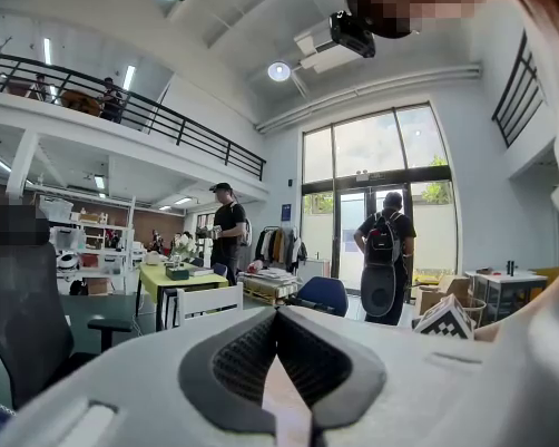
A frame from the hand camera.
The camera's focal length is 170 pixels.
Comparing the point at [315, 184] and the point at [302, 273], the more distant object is the point at [315, 184].
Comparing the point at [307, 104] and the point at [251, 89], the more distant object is the point at [251, 89].
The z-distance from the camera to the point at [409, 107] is 3.01 meters.
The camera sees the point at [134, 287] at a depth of 2.80 meters.
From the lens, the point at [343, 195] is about 3.92 meters away.
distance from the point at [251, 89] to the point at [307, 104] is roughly 2.07 meters
